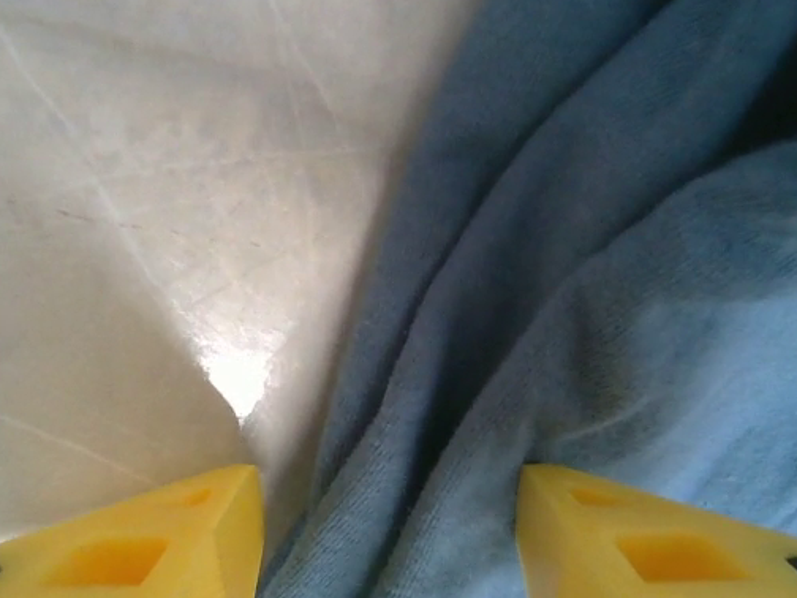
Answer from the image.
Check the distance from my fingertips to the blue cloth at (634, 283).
4.7 cm.

